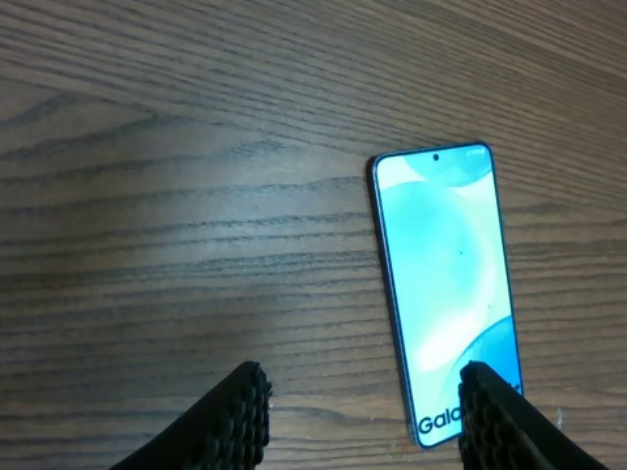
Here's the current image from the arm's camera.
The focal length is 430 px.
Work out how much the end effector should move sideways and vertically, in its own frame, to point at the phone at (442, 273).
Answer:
right 49 millimetres, then down 46 millimetres
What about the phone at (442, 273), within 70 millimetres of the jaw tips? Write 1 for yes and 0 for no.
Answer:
0
